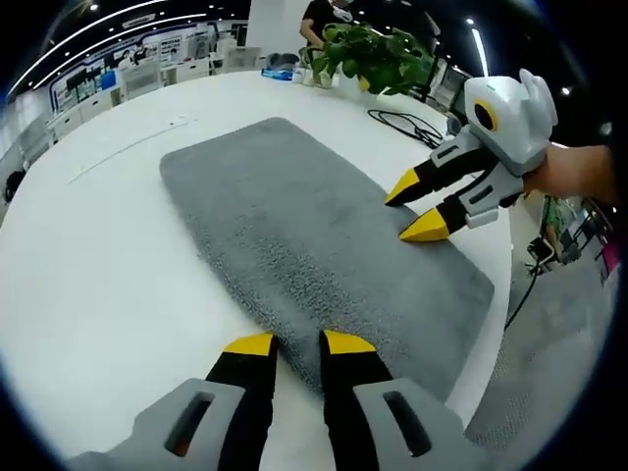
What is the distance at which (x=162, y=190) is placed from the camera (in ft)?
0.60

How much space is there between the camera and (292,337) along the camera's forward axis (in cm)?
11.7

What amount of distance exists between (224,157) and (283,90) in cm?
45.2

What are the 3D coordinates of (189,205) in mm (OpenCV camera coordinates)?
(-109, -31, 170)

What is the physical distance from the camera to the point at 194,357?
104 mm

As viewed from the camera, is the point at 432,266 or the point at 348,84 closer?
the point at 432,266

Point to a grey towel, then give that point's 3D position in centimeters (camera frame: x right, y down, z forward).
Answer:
(314,235), at (0.5, -0.3, 16.4)

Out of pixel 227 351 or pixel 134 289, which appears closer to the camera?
pixel 227 351

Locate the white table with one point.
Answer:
[98, 244]

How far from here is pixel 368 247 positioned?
167 millimetres

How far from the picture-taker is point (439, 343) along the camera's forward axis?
4.82 inches

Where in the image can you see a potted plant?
(379, 54)

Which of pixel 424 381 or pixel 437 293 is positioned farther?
pixel 437 293

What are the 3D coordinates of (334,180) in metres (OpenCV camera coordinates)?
(0.028, -0.062, 0.213)

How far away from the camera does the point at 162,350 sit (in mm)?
99

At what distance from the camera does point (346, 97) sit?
1.798 ft

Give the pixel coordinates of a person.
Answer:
[323,14]

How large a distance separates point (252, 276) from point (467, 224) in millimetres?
178

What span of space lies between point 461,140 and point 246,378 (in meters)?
0.25

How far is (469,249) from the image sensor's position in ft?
0.70

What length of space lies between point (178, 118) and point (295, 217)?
371mm
